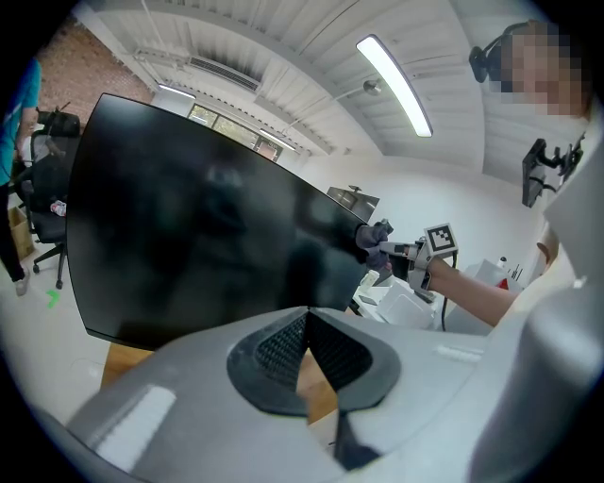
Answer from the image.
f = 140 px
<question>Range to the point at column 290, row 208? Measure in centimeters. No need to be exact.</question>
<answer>20cm</answer>
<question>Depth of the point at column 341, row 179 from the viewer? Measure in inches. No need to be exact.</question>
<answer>120in</answer>
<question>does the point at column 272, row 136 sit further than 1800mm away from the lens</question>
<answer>yes</answer>
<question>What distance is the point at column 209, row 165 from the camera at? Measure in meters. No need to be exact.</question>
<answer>0.13m</answer>
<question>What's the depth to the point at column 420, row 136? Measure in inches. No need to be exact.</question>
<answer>44in</answer>
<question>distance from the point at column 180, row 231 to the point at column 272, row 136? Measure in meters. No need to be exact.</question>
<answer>4.38m</answer>
